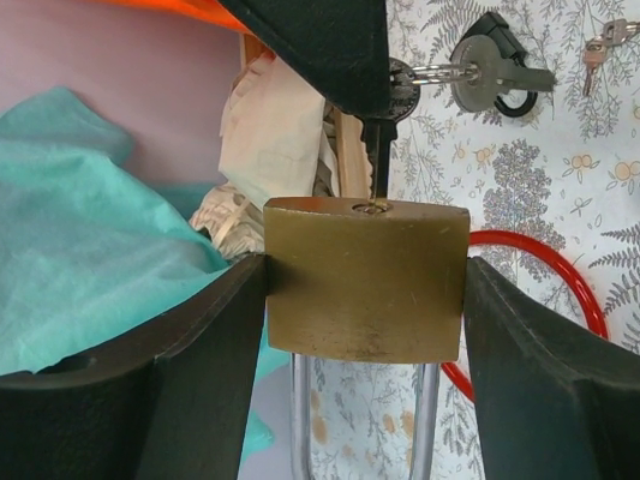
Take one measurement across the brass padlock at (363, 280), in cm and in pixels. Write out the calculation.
True size ≈ 4.6 cm
Opposite edges: (360, 360), (367, 201)
Size in the image = √((367 - 360)² + (360 - 201)²) = 159 px
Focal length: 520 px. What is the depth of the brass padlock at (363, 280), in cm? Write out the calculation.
Distance from the camera = focal length × true size / size in the image = 520 × 4.6 / 159 = 15.0 cm
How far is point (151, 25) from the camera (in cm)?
70.8
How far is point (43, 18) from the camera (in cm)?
63.5
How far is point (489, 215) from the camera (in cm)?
47.1
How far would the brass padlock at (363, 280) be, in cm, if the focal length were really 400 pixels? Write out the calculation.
Distance from the camera = focal length × true size / size in the image = 400 × 4.6 / 159 = 11.6 cm
